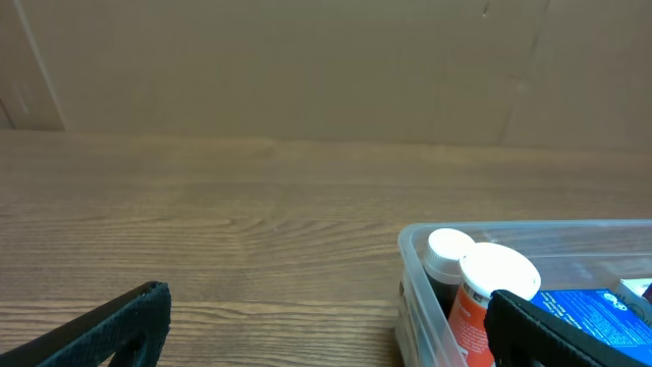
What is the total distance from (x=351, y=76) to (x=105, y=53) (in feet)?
1.34

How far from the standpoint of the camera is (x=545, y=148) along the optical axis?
645mm

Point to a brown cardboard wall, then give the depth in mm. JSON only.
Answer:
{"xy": [305, 61], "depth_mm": 552}

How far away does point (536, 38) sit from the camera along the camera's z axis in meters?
0.55

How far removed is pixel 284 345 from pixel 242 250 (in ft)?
0.40

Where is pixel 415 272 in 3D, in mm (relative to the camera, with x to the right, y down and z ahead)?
(54, 54, 203)

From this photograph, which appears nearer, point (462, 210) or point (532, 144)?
point (462, 210)

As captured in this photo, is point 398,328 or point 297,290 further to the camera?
point 297,290

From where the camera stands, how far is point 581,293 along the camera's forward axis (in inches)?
11.21

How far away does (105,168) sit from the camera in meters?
0.49

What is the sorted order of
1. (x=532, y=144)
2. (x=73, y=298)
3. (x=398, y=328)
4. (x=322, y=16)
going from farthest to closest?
1. (x=532, y=144)
2. (x=322, y=16)
3. (x=73, y=298)
4. (x=398, y=328)

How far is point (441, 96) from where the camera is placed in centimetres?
59.3

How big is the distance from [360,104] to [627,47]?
18.13 inches

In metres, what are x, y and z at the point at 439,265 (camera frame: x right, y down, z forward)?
(0.066, 0.048, 0.196)

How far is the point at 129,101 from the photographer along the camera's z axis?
0.58 metres

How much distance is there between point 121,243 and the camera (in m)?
0.35

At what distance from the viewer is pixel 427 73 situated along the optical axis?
57.1cm

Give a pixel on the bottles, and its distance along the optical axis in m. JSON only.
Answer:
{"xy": [497, 275], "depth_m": 0.147}

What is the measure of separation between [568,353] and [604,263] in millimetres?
294
